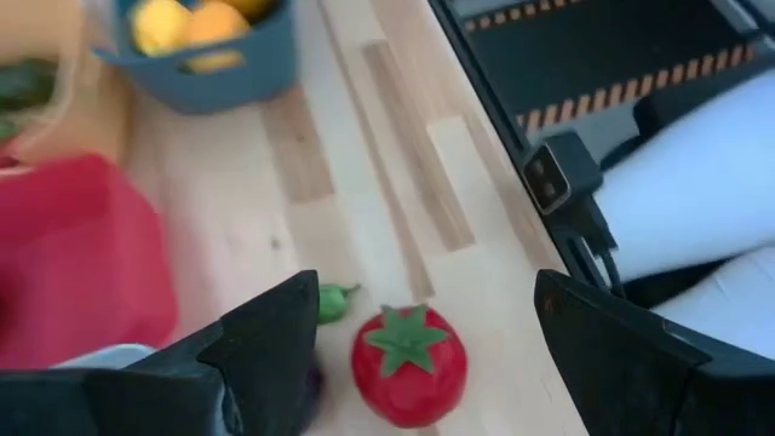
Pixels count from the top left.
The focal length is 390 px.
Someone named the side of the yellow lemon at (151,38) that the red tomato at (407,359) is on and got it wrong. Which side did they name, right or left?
left
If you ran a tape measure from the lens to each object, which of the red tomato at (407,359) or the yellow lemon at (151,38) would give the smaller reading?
the red tomato
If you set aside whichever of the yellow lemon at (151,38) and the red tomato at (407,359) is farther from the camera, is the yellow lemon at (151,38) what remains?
no
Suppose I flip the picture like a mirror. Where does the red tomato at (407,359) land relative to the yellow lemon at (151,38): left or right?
left
